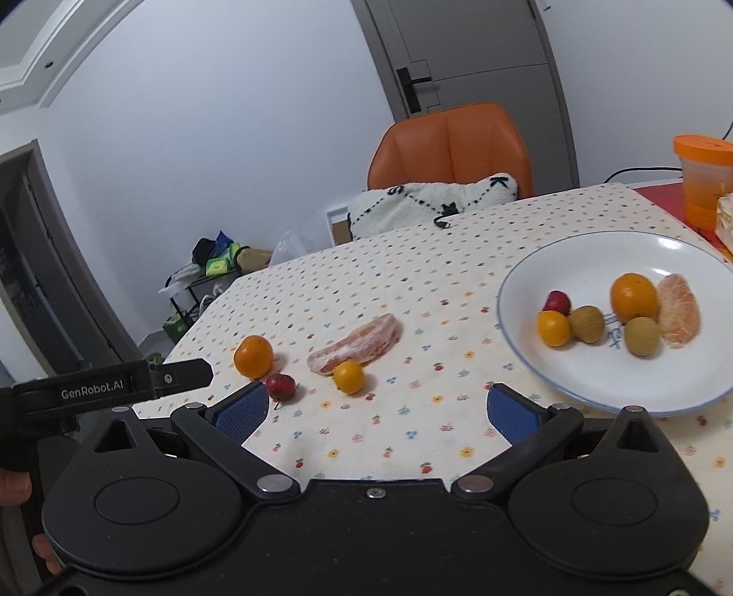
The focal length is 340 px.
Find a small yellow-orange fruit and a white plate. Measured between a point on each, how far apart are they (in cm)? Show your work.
Small yellow-orange fruit: pixel (348, 377), depth ≈ 24.9 cm
White plate: pixel (596, 257), depth ≈ 25.7 cm
Offset across the image ≈ 23.5 cm
Depth offset = 25.7 - 24.9 = 0.8 cm
Distance = √(offset across the image² + depth offset²) = √(23.5² + 0.8²) = 23.5 cm
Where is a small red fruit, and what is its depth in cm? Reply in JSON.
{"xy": [281, 385], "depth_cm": 26.3}
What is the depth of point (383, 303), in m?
0.357
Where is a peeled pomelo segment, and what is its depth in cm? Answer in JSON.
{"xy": [356, 344], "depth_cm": 27.9}
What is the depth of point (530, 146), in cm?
145.9
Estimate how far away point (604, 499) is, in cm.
4.4
